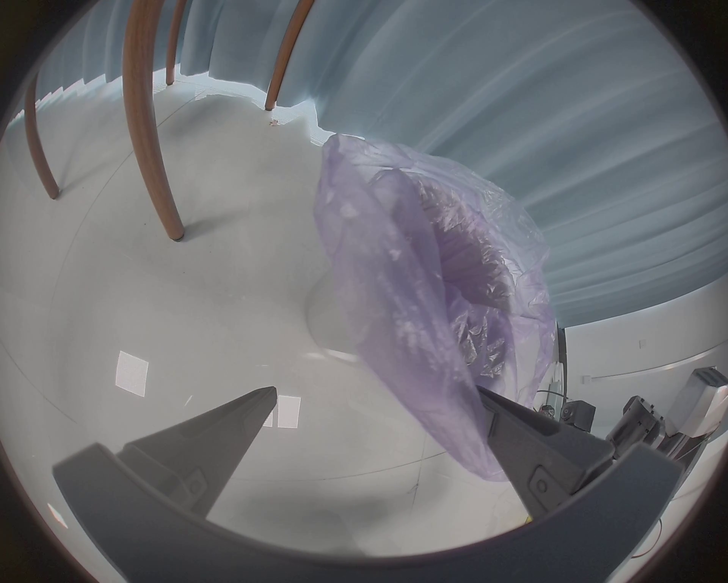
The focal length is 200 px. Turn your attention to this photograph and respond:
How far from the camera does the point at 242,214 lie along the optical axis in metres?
0.300

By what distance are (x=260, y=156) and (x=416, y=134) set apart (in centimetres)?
36.0

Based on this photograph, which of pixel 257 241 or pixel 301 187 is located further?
pixel 301 187

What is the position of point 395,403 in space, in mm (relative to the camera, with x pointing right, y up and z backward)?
(65, -226, -367)

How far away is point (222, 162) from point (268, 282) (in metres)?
0.271

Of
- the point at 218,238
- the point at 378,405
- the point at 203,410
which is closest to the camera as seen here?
the point at 203,410

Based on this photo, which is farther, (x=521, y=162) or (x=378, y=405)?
(x=521, y=162)

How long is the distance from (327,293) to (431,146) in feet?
1.508

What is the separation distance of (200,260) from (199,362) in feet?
0.501

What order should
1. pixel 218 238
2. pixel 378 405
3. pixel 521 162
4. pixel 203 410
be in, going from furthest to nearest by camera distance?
pixel 521 162, pixel 378 405, pixel 218 238, pixel 203 410

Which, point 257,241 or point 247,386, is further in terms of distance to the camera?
point 257,241

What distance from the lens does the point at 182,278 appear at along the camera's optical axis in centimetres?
23.0

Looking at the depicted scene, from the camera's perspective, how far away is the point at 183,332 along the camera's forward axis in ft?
0.706

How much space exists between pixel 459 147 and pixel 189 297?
683 mm

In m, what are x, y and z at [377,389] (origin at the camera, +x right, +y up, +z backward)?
(0.027, -0.187, -0.356)

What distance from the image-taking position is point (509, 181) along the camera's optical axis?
0.469m

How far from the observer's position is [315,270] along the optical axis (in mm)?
351

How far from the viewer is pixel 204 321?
236 millimetres

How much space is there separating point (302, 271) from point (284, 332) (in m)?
0.110

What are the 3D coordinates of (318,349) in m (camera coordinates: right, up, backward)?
(-0.075, -0.095, -0.319)

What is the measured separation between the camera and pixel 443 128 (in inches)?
13.51

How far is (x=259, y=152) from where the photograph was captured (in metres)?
0.337

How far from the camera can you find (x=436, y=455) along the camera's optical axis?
389mm
